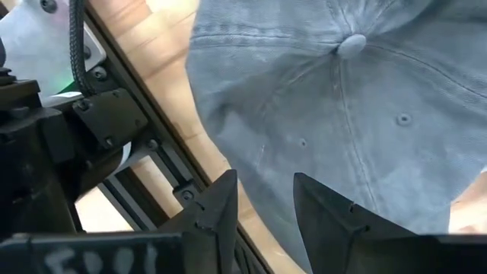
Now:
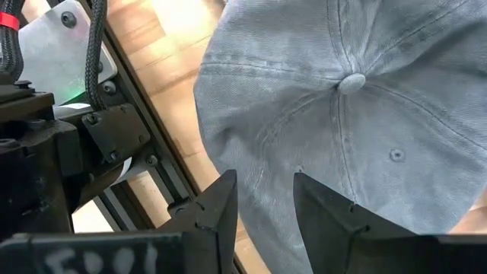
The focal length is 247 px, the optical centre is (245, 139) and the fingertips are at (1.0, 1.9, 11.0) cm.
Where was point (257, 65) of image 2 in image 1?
[248, 34]
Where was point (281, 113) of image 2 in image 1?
[279, 83]
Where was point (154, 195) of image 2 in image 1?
[158, 180]
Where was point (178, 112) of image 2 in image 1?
[174, 93]
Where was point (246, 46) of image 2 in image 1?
[236, 14]
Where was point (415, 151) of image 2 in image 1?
[423, 113]
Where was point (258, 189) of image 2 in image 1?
[260, 164]
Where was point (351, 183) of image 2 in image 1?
[357, 152]
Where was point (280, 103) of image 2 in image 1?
[277, 73]
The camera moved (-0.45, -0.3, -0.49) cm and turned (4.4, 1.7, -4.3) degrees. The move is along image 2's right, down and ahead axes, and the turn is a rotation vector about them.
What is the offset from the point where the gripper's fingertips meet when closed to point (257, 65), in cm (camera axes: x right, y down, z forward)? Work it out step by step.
Match in image 1: (248, 34)
Lens distortion: small
Without the rotation = (248, 34) rotated by (-4.4, -1.7, 4.3) degrees = (248, 56)
Disparity in x = 248 - 257 = -9 px, too small to triangulate
Estimated depth ~ 12.4 cm
Right of the camera = (x - centre x) * depth / focal length = (257 - 245) * 12.4 / 247 = 0.6 cm
Down from the camera = (y - centre y) * depth / focal length = (65 - 139) * 12.4 / 247 = -3.7 cm
Offset = (right, down, depth) - fingertips = (0.6, -3.7, 12.4) - (1.0, 1.9, 11.0) = (-0.4, -5.6, 1.4) cm
Between the fingers? no
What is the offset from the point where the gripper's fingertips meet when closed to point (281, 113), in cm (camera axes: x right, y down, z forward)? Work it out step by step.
Match in image 1: (279, 83)
Lens distortion: small
Without the rotation = (279, 83) rotated by (-4.4, -1.7, 4.3) degrees = (274, 105)
Disparity in y = 105 - 113 = -8 px, too small to triangulate
Estimated depth ~ 13.8 cm
Right of the camera = (x - centre x) * depth / focal length = (281 - 245) * 13.8 / 247 = 2.0 cm
Down from the camera = (y - centre y) * depth / focal length = (113 - 139) * 13.8 / 247 = -1.5 cm
Offset = (right, down, depth) - fingertips = (2.0, -1.5, 13.8) - (1.0, 1.9, 11.0) = (1.0, -3.4, 2.8) cm
Between the fingers? no
